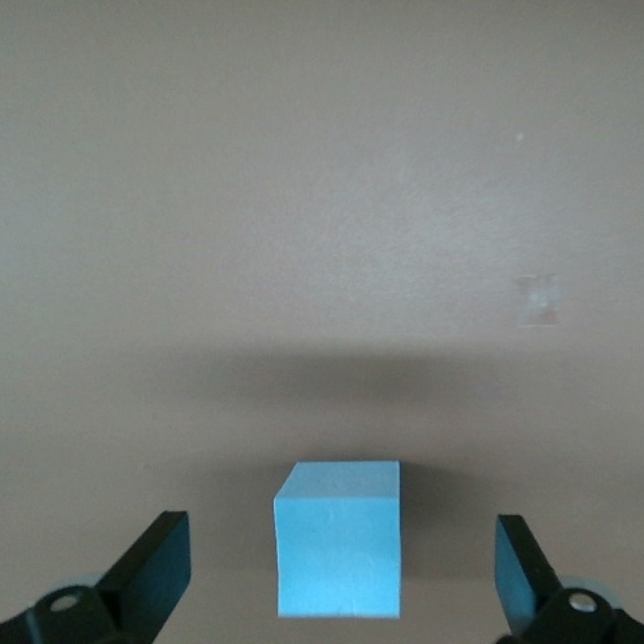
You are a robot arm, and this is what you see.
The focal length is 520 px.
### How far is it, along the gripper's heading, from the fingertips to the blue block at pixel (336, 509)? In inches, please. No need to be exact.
4 in

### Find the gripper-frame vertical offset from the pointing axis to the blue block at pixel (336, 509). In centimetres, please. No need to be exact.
4 cm down

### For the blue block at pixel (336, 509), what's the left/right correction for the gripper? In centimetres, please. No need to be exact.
1 cm left

